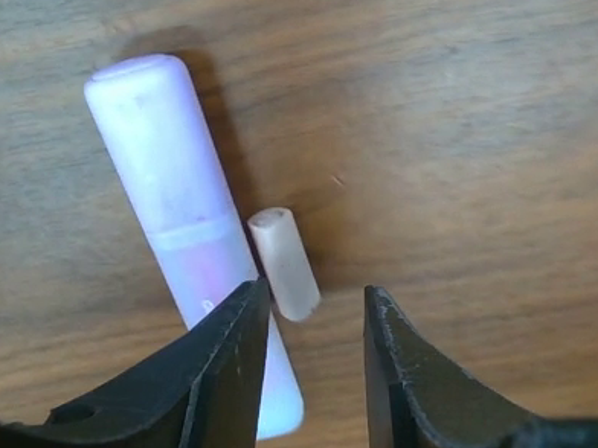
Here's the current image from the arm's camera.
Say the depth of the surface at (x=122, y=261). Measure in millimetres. 172 millimetres
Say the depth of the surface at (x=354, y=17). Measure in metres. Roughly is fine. 0.14 metres
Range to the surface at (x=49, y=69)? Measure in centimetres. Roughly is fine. 15 centimetres
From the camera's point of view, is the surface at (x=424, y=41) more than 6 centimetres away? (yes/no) yes
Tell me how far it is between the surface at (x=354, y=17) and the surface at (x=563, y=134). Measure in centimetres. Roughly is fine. 7 centimetres
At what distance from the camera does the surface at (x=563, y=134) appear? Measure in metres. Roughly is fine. 0.16 metres
